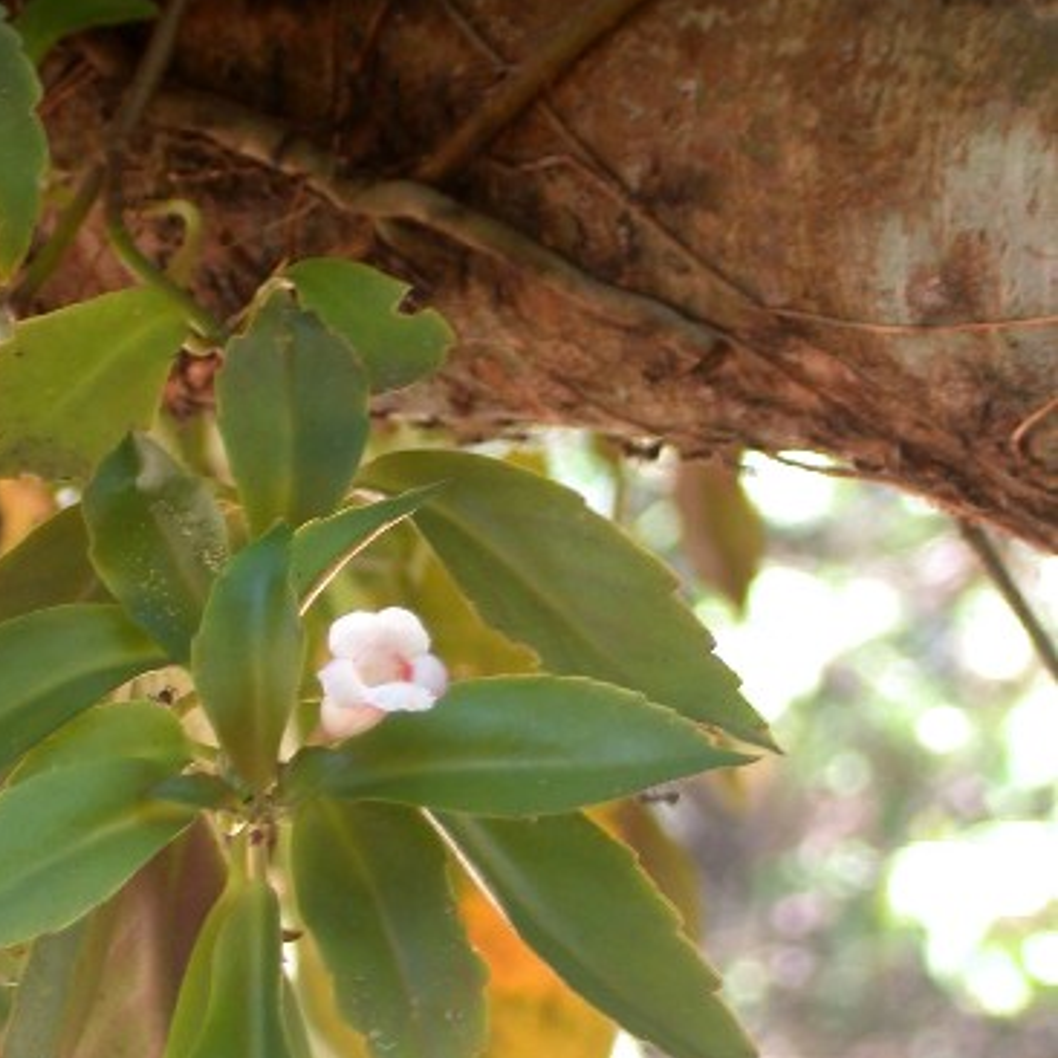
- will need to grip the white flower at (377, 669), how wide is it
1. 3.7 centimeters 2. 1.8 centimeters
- 2. 1.8 centimeters
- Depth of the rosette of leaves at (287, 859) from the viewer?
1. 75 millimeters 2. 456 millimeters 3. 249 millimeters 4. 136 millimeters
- 2. 456 millimeters
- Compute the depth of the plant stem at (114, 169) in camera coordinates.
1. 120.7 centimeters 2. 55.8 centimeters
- 2. 55.8 centimeters
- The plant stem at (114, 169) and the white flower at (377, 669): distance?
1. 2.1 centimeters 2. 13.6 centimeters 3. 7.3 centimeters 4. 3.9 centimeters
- 2. 13.6 centimeters
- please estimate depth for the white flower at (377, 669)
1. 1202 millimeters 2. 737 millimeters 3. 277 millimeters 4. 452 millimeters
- 4. 452 millimeters
